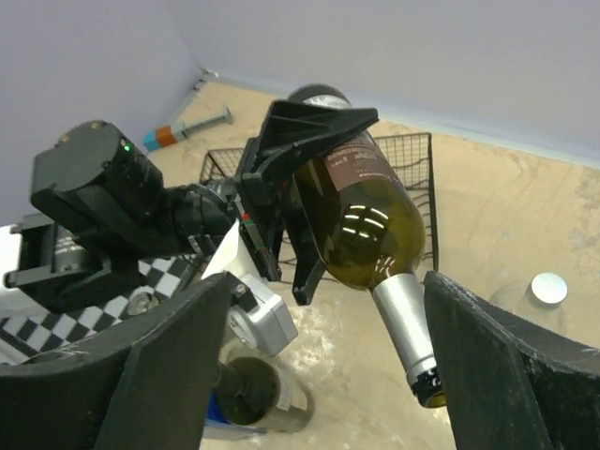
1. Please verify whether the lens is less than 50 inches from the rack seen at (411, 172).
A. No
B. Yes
B.
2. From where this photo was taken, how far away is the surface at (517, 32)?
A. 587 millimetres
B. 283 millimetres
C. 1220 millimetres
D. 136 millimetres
A.
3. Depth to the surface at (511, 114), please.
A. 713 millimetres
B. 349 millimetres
A.
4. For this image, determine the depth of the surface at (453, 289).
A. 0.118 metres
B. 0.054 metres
A.
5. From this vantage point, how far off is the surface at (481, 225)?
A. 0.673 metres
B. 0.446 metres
A.
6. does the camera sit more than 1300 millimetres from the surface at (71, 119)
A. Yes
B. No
B.
